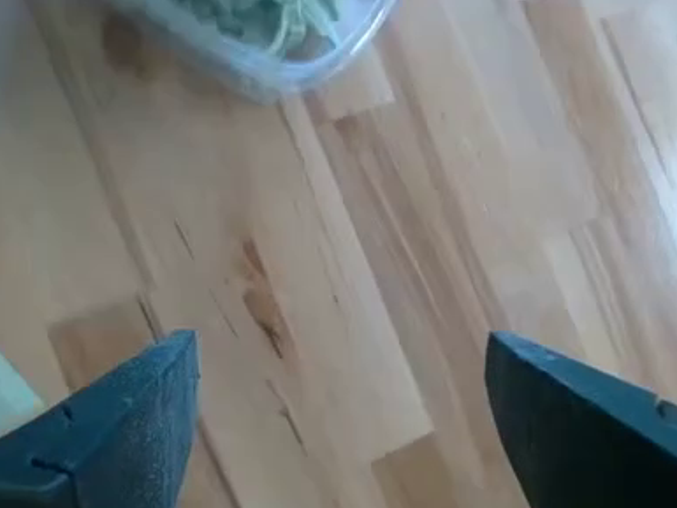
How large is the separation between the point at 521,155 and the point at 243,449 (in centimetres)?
19.0

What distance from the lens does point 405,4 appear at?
0.918 feet

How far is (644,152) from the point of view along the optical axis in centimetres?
31.2

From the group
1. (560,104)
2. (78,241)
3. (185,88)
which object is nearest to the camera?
(78,241)

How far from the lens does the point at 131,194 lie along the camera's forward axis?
22.6 centimetres

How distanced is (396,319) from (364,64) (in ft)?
0.391

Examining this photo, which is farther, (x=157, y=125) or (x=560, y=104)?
(x=560, y=104)

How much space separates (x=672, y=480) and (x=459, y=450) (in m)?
0.202

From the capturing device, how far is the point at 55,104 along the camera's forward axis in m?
0.221

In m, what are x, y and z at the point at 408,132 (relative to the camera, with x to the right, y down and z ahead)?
(0.032, -0.057, 0.270)

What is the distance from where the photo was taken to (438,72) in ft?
0.918

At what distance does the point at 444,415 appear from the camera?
0.838ft

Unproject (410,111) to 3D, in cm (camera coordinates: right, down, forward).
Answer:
(3.3, -6.7, 27.2)

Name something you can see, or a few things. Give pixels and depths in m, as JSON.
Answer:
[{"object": "bin", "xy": [250, 0], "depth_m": 0.226}]

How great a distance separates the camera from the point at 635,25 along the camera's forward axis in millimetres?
324

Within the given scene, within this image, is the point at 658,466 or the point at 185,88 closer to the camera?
the point at 658,466

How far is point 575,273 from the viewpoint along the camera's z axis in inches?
11.33

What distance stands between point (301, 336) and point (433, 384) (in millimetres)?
64
